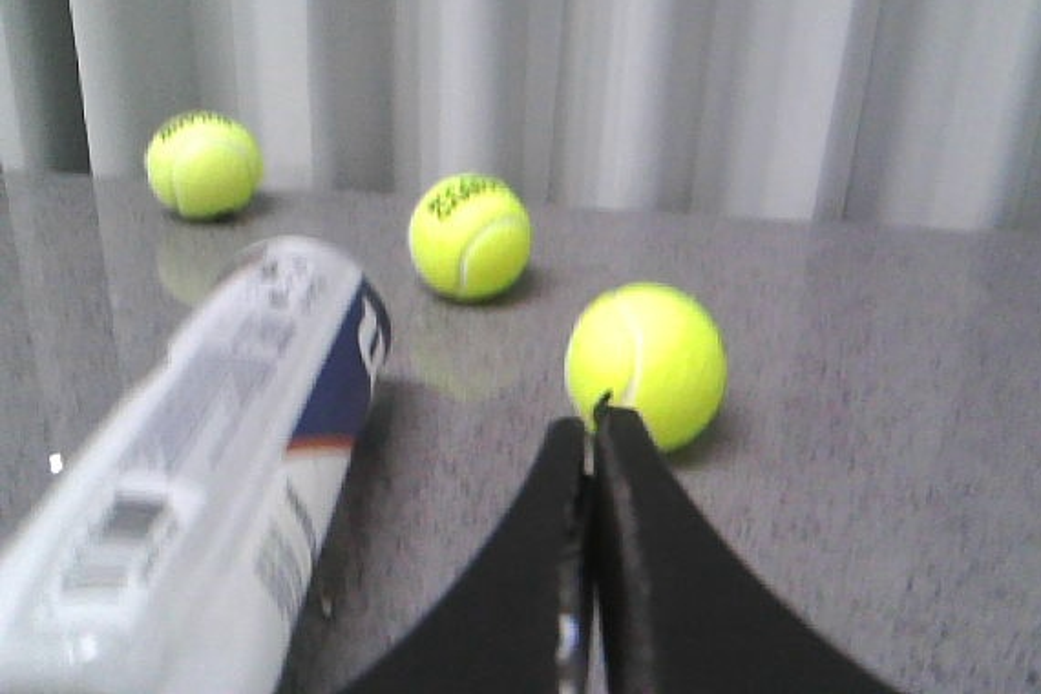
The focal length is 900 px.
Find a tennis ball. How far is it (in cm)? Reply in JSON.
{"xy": [647, 351], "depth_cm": 35.0}
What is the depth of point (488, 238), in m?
0.480
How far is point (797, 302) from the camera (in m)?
0.533
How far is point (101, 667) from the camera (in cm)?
18.5
